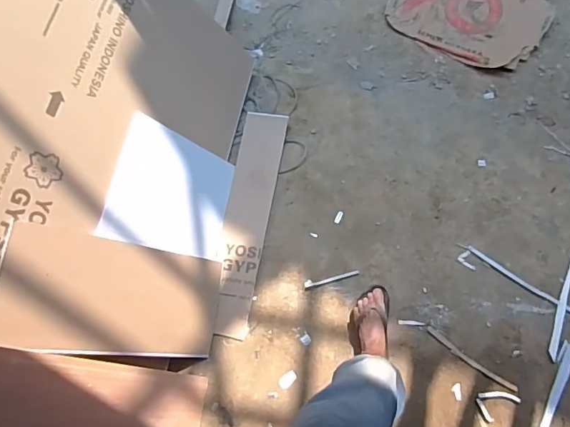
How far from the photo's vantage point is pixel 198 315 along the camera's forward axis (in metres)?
1.46

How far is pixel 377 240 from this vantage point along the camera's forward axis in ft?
4.99

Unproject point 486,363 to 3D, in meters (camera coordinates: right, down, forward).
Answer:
(0.617, 0.457, 1.337)

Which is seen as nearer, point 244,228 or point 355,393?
point 355,393

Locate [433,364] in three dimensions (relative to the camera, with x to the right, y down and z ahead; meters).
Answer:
(0.451, 0.458, 1.342)

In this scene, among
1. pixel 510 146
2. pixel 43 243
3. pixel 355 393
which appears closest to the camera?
pixel 355 393

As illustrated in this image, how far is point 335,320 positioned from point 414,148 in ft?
2.29

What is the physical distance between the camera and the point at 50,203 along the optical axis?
121.2 centimetres

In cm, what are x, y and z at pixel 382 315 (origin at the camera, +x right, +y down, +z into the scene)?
(29.1, 30.4, 132.6)

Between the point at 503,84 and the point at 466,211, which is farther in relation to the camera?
the point at 503,84

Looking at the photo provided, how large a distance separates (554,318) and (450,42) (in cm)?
125.1

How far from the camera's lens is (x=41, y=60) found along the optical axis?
1.20 meters

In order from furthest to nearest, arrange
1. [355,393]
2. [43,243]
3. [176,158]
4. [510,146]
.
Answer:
1. [510,146]
2. [176,158]
3. [43,243]
4. [355,393]

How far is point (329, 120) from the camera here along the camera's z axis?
5.700 ft

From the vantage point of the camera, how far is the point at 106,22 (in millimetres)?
1337

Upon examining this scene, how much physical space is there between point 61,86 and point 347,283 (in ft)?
3.24

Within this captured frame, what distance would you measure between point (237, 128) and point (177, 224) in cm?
48.5

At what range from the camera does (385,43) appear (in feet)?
6.54

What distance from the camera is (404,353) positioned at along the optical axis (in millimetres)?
1359

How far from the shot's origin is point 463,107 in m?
1.81

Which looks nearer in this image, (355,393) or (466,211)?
(355,393)

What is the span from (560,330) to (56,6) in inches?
66.31

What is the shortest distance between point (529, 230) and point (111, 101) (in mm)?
1362
